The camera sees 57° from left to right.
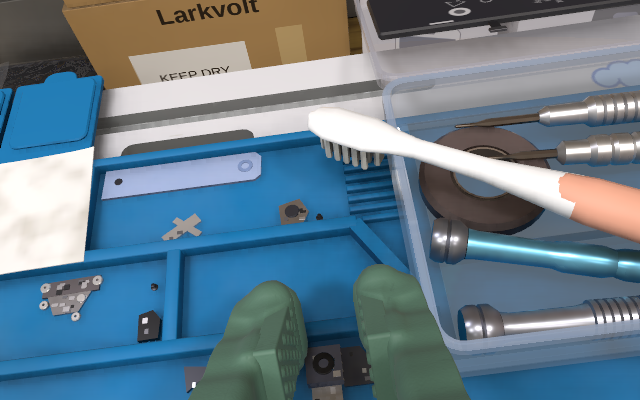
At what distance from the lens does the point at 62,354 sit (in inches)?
7.46

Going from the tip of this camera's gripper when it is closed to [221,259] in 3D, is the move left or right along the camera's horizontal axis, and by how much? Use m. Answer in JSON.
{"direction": "left", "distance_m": 0.038}

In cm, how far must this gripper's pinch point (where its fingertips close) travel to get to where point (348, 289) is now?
2.9

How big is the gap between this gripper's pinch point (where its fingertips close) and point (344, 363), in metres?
0.022

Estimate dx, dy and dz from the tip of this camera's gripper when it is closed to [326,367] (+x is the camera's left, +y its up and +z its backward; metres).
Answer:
(0.001, -0.017, -0.008)

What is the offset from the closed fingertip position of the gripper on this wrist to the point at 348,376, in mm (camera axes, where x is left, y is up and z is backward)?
(-6, -20, -10)

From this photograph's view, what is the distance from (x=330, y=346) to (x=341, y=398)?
0.016 meters

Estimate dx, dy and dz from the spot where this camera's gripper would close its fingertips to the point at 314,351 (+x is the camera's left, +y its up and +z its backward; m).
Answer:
(0.005, -0.013, -0.012)

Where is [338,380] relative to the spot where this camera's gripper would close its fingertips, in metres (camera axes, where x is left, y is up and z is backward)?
(-0.003, -0.020, -0.007)

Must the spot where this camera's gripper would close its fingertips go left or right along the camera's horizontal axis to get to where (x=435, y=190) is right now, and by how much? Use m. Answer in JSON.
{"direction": "right", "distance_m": 0.036}

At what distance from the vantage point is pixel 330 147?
197mm

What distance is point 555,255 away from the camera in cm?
17.9

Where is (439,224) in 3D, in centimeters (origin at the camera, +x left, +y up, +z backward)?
(-3.7, -0.8, -18.4)

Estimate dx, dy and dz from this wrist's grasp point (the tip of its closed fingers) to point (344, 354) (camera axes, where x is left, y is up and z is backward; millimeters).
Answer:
(-5, -14, -14)

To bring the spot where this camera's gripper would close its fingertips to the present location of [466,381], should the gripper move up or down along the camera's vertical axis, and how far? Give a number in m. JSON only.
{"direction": "down", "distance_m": 0.021}

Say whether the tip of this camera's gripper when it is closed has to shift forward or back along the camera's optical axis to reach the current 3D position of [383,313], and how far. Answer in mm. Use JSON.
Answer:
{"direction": "back", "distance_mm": 27}

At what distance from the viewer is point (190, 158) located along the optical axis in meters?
0.234

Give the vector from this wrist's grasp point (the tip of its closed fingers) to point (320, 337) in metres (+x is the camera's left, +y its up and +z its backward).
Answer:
(0.003, -0.010, -0.016)

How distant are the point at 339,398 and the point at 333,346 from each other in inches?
0.60

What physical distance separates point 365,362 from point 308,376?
0.72 inches
